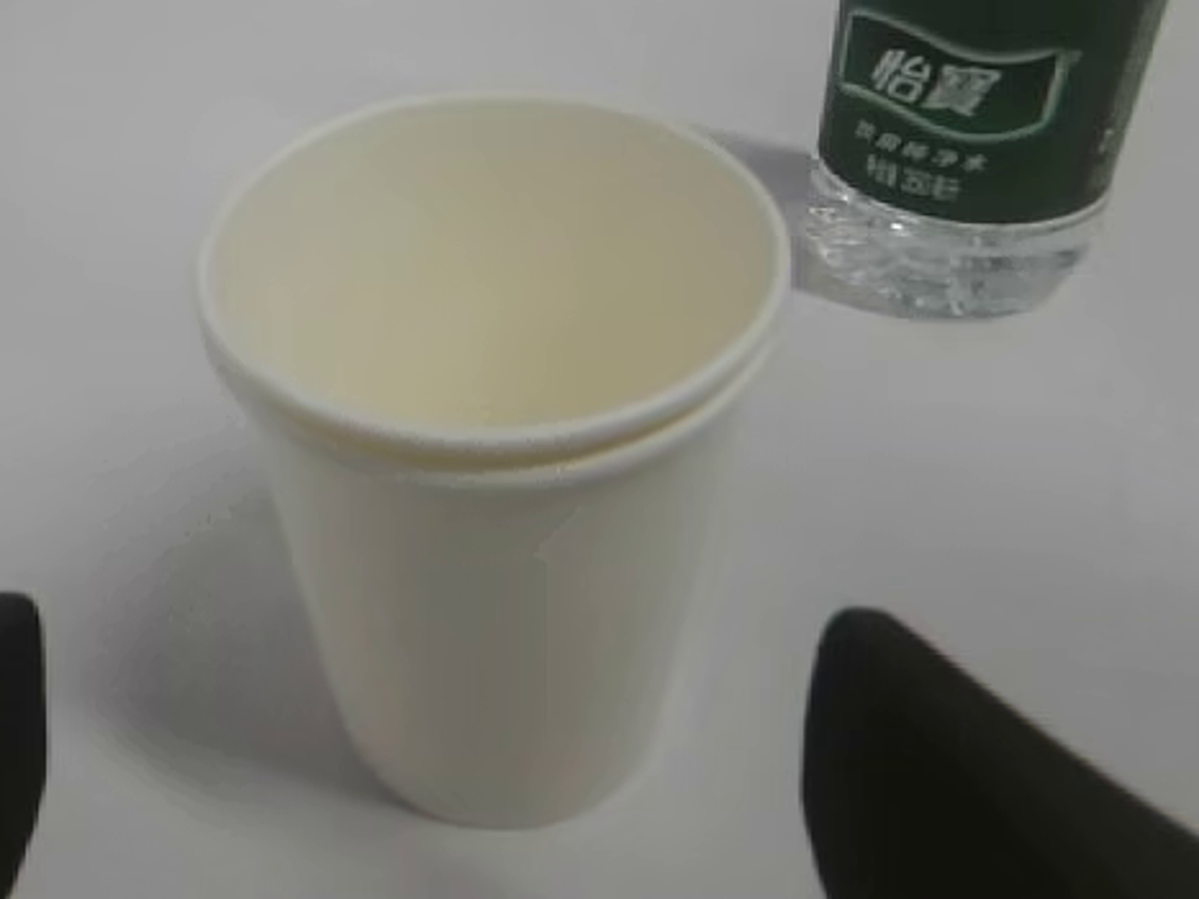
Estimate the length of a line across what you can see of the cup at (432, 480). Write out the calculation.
Actual span ≈ 10.1 cm
Edge pixels: (355, 743), (545, 100)
Apparent span = sqrt((545 - 355)^2 + (743 - 100)^2) = 670 px
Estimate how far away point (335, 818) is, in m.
0.193
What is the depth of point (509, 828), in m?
0.189
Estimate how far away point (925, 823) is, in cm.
9.6
